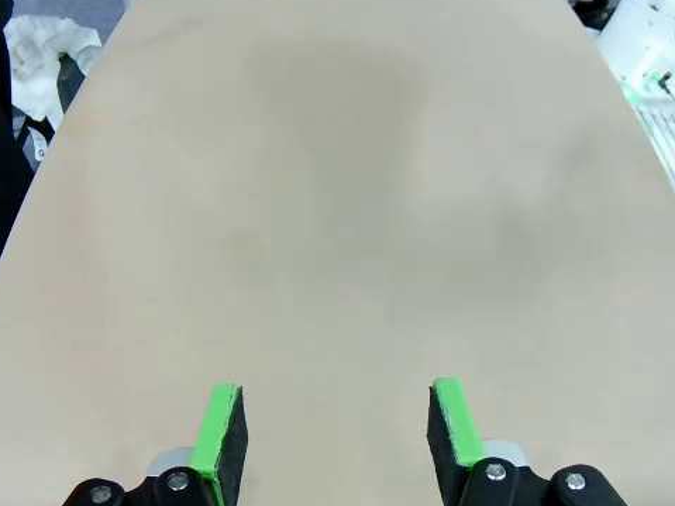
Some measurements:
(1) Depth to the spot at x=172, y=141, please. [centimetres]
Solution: It's about 40.3 centimetres away.
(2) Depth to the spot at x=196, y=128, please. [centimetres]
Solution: It's about 41.3 centimetres away.
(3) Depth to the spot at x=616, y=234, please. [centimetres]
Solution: It's about 40.1 centimetres away.
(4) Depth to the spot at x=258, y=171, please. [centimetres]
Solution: It's about 39.2 centimetres away.
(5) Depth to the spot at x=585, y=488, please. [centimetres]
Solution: It's about 9.1 centimetres away.
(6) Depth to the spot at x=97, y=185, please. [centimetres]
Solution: It's about 37.0 centimetres away.
